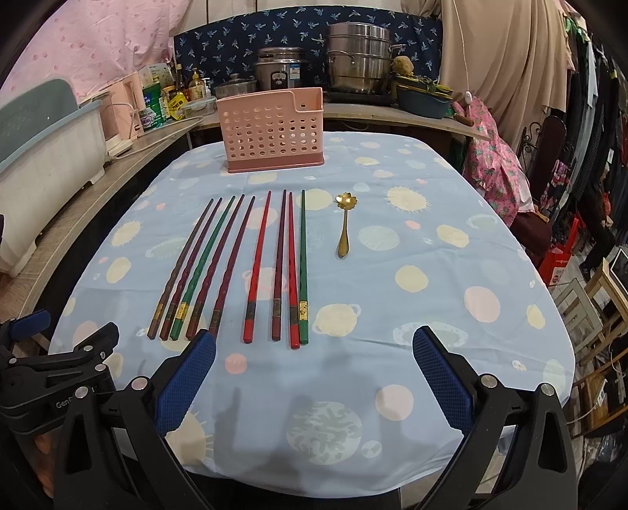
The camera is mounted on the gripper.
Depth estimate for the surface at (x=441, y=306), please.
Somewhere near 21.2 centimeters.
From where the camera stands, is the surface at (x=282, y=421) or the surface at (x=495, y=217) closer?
The closer one is the surface at (x=282, y=421).
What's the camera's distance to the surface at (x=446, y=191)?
36.4 centimeters, roughly.
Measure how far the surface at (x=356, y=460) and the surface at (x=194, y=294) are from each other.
Around 21.3 centimeters.
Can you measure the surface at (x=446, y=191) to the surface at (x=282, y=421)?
I get 40.7 centimeters.
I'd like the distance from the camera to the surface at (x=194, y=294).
The depth is 23.1 centimeters.
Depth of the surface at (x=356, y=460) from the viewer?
Around 12.5 centimeters.
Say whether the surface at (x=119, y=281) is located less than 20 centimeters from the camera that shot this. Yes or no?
No.
